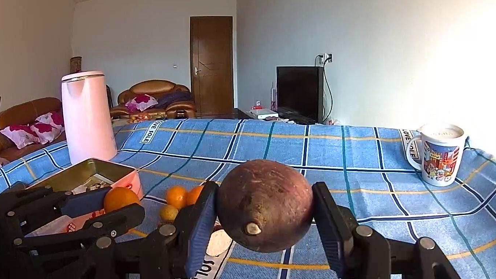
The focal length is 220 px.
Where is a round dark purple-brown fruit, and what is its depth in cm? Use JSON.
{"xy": [264, 200], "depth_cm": 9.2}
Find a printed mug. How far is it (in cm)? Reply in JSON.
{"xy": [442, 139], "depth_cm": 28.0}
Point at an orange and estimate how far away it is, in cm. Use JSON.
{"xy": [118, 197], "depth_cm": 14.9}
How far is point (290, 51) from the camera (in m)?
2.331
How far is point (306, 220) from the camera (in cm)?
9.6
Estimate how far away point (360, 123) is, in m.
1.498
